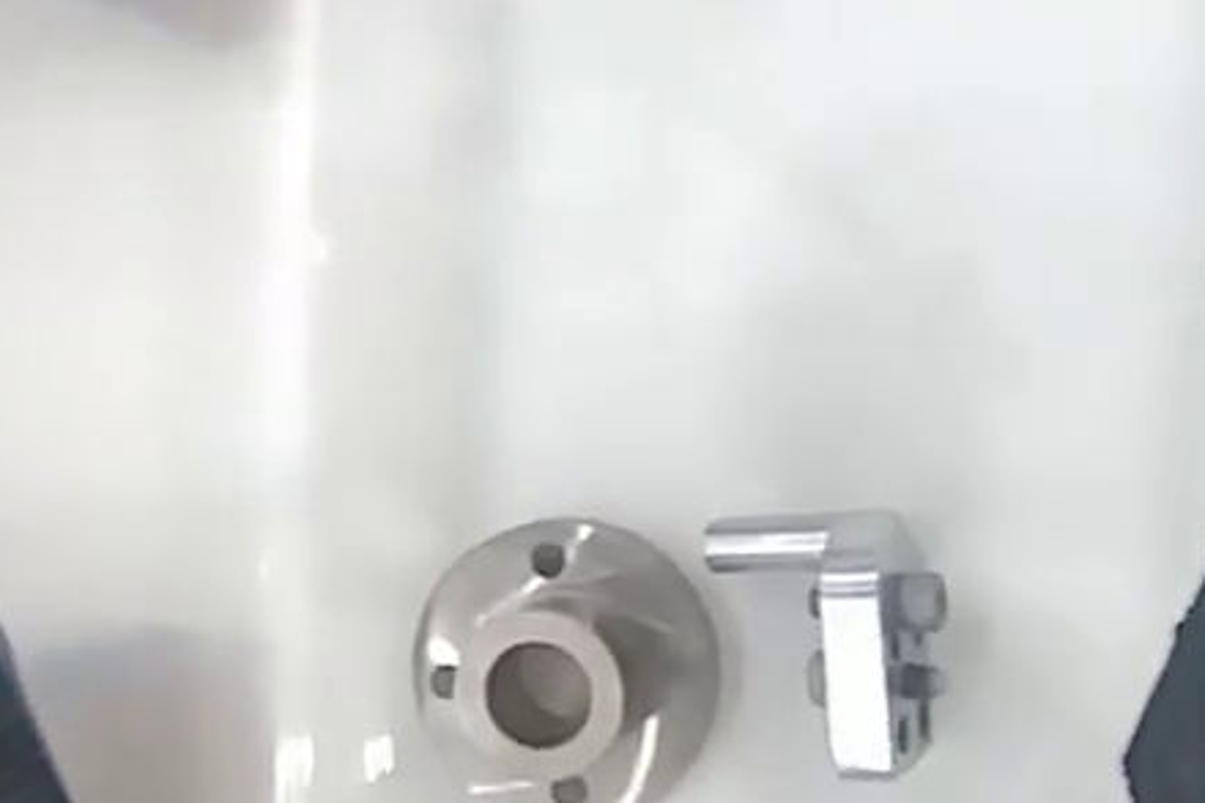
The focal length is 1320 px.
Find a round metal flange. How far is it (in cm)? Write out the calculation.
Pixel: (560, 664)
Edges: (457, 561), (676, 780)
Size in pixels = sqrt((676 - 457)^2 + (780 - 561)^2) = 310 px
Actual size: about 5.3 cm
Depth = focal length * actual size / size in pixels = 1320 * 5.3 / 310 = 22.6 cm
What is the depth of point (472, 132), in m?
0.23
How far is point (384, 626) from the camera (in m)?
0.24
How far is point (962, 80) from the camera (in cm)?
21.4
